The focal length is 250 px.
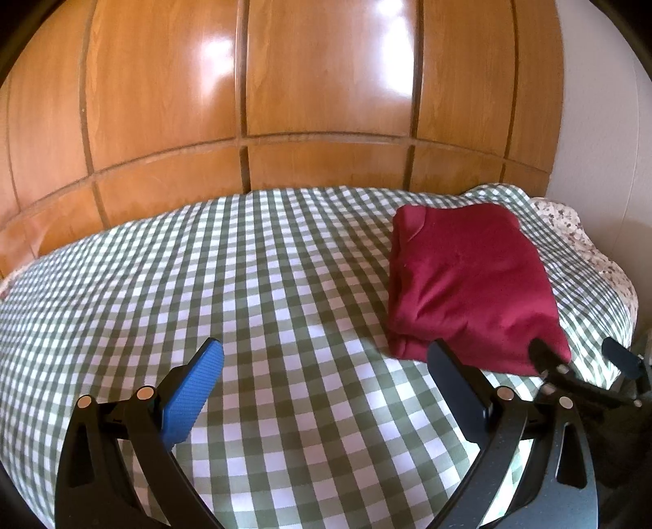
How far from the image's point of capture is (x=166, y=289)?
0.961 feet

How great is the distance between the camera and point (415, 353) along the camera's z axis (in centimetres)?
21.0

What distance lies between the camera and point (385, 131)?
1.720 feet

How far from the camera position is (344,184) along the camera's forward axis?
0.59 meters

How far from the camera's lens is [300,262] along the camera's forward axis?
34.0cm

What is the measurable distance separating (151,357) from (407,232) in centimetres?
32.0

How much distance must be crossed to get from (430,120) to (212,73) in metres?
0.52

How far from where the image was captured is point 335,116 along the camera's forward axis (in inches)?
18.79

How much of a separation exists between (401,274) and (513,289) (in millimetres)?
124

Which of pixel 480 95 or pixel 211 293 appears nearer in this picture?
pixel 211 293

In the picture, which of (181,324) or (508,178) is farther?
(508,178)

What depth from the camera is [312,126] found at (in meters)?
0.48

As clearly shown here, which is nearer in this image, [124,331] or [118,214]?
[124,331]

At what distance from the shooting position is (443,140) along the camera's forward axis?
56.6 cm

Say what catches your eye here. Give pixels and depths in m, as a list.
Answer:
- green-checked bed cover (244, 285): 0.300 m
- dark red garment (468, 280): 0.218 m

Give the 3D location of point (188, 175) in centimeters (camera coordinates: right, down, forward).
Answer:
(-31.0, -22.1, 47.1)

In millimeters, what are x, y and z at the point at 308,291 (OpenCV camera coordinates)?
(-22, 20, 291)

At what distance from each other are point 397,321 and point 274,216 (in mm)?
327
